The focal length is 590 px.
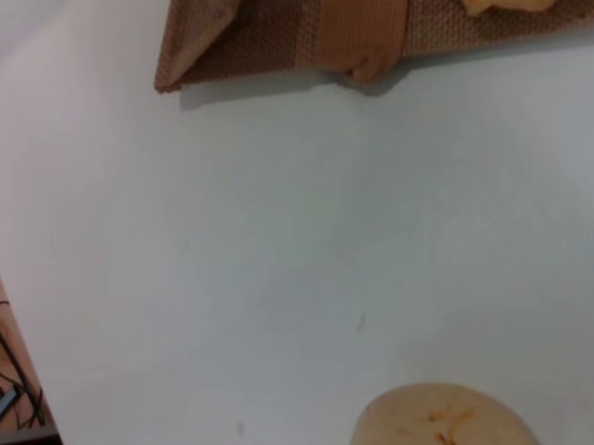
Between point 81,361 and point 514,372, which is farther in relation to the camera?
point 81,361

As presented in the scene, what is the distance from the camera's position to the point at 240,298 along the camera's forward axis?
10.28 inches

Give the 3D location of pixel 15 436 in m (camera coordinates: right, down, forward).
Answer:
(-0.268, 0.204, 0.567)

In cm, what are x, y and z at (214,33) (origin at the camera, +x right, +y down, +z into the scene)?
(-3.4, -7.8, 24.3)

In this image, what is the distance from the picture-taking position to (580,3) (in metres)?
0.208

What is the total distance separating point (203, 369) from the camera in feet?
0.862

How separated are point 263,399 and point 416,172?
0.113 meters

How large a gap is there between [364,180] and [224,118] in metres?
0.079

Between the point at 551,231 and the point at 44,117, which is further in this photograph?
the point at 44,117

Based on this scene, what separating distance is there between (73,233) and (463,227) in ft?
0.652

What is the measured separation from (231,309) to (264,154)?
0.071 m

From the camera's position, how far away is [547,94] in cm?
22.0

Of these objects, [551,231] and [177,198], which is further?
[177,198]

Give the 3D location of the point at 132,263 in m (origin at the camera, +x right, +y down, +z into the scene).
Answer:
(-0.080, 0.020, 0.290)

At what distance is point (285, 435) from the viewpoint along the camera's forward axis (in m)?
0.241

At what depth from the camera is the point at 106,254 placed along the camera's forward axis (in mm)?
298

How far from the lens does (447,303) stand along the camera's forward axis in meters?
0.222

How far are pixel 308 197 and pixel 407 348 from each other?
0.076 metres

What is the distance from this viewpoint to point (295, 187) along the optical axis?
259 millimetres

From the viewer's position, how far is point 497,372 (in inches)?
8.31

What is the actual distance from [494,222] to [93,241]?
196mm
